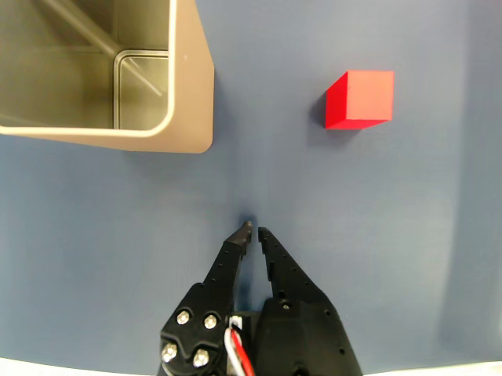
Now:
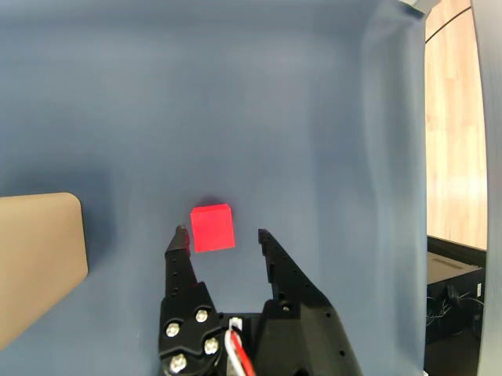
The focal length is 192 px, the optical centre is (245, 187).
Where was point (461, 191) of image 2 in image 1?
out of view
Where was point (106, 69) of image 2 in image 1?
out of view
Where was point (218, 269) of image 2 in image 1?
[356, 168]
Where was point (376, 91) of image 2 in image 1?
out of view
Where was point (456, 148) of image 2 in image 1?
out of view
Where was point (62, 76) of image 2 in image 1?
out of view
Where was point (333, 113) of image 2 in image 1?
out of view
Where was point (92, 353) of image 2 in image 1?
[210, 233]
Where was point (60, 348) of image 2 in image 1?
[180, 221]
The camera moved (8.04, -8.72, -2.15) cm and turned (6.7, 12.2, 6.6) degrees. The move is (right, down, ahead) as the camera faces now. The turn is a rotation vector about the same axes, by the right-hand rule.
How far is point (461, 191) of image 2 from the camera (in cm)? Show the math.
Match in image 1: out of view, so can't triangulate
Depth ≈ 101.8 cm
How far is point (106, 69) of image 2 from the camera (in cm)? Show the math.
Match in image 1: out of view, so can't triangulate
Depth ≈ 16.7 cm
